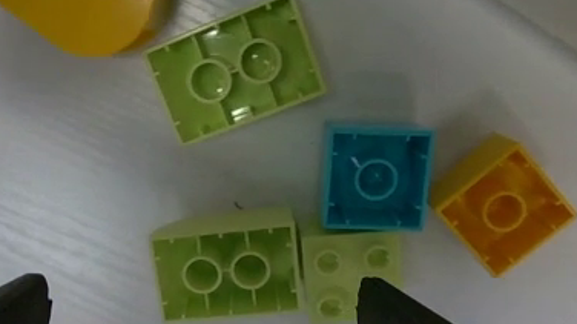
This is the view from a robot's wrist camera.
the small teal brick at (375, 175) width estimate - 3.2 cm
gripper opening for the orange brick at (504, 206) - 3.1 cm
